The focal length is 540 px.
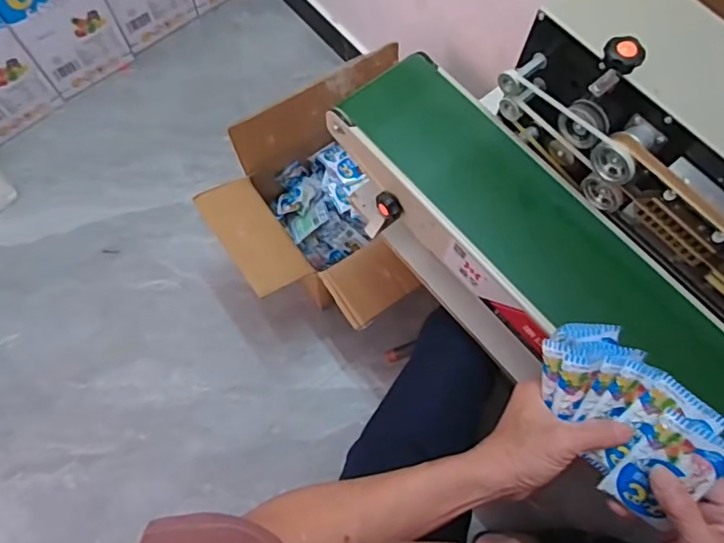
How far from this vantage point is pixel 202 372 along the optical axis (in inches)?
46.43

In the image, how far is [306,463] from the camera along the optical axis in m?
1.115

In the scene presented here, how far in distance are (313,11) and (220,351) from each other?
94.3 cm

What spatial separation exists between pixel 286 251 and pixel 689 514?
72.4 centimetres

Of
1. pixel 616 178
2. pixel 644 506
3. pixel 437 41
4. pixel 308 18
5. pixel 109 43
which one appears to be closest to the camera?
pixel 644 506

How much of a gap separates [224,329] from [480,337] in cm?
67.0

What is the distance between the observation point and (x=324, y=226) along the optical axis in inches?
43.52

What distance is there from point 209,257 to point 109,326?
26.9 cm

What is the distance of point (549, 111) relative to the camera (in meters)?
0.610

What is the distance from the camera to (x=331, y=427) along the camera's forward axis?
1.143 metres

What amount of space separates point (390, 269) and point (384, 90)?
1.293 ft

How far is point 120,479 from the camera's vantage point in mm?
1099

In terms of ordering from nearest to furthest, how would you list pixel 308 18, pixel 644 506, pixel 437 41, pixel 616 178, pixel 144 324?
pixel 644 506, pixel 616 178, pixel 437 41, pixel 144 324, pixel 308 18

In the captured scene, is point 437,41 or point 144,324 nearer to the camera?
point 437,41

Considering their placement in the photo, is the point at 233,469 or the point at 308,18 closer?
the point at 233,469

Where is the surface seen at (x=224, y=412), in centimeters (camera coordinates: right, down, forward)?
(-29.5, 30.3, 115.3)

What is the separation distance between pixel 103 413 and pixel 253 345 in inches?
13.46

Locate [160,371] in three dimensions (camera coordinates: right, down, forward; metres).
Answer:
(-0.441, 0.218, 1.174)

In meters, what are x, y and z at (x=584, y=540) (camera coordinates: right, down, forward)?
(0.443, 0.536, 1.083)

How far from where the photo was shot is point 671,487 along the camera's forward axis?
17.24 inches

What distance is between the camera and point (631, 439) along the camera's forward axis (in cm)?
46.7

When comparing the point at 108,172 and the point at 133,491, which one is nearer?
the point at 133,491

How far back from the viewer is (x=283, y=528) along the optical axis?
0.412 m
